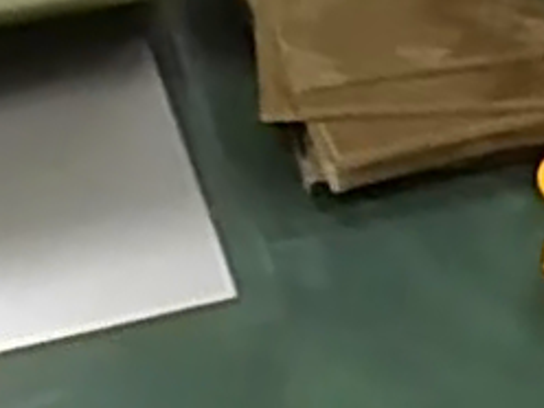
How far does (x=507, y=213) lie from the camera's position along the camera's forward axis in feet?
1.253

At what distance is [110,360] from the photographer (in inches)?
13.79

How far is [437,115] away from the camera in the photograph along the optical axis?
1.261 feet

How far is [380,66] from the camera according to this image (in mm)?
395

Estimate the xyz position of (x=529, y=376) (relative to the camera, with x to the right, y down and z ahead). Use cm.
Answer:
(5.9, 3.9, 34.4)

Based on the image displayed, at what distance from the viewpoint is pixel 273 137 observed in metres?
0.396

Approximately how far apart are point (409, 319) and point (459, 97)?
64mm

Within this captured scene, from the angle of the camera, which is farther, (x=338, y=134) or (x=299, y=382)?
(x=338, y=134)

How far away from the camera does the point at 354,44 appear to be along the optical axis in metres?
0.402

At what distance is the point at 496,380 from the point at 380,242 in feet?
0.167

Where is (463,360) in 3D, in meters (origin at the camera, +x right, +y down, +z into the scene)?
(0.044, 0.036, 0.348)

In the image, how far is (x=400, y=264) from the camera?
37.1cm

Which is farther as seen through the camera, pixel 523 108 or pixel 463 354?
pixel 523 108

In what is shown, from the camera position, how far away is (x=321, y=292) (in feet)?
1.193

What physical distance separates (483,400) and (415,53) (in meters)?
0.102

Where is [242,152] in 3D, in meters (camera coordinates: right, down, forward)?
(-0.008, -0.013, 0.395)

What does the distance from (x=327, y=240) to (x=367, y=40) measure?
0.059m

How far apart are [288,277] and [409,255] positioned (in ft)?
0.101

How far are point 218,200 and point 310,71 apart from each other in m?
0.042

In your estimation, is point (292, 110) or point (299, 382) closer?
point (299, 382)

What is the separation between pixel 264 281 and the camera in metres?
0.366
